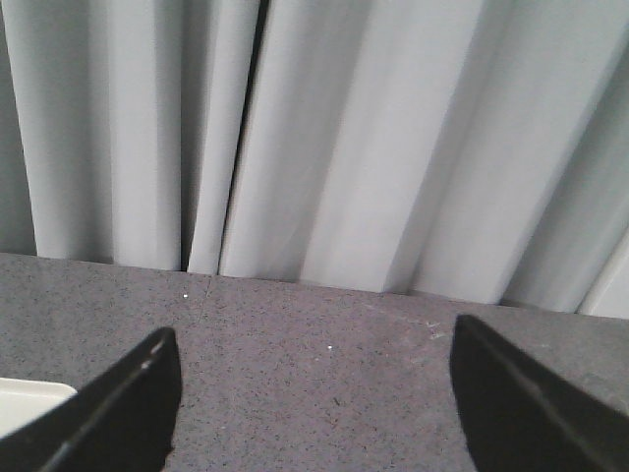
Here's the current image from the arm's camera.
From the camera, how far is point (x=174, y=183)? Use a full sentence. Relative to the camera, point (x=174, y=183) sits at a depth of 59.7 centimeters.
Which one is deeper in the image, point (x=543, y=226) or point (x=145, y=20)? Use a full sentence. In terms of distance to the camera, between point (x=145, y=20) and point (x=543, y=226) the larger belongs to point (x=543, y=226).
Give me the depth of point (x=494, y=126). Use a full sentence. Point (x=494, y=126) sits 60.4 centimeters from the camera.
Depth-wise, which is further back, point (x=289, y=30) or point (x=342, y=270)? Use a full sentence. Between point (x=289, y=30) and point (x=342, y=270), the greater distance from the camera belongs to point (x=342, y=270).
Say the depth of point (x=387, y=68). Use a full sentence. The camera is separated from point (x=387, y=68) by 55.4 centimeters.
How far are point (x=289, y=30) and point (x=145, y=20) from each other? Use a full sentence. Measured in 3D, the distance from point (x=289, y=30) to point (x=145, y=20) is 14.3 centimeters.
